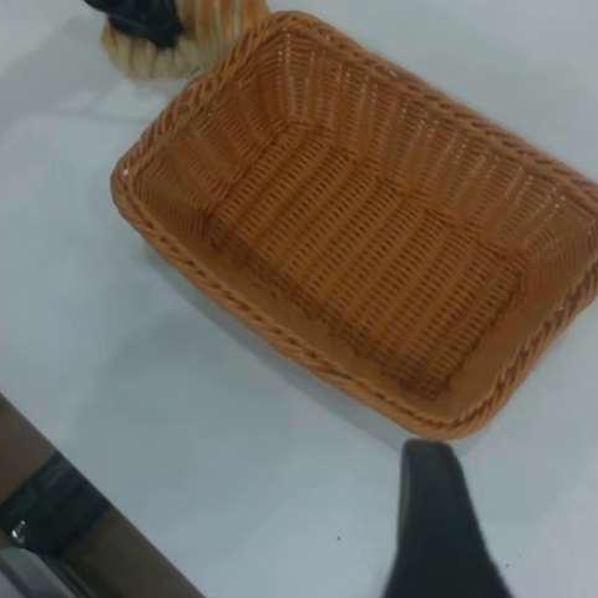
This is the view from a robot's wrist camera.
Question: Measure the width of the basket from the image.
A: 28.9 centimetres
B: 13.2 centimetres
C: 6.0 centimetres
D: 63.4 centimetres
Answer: A: 28.9 centimetres

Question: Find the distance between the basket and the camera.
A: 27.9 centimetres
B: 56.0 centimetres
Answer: B: 56.0 centimetres

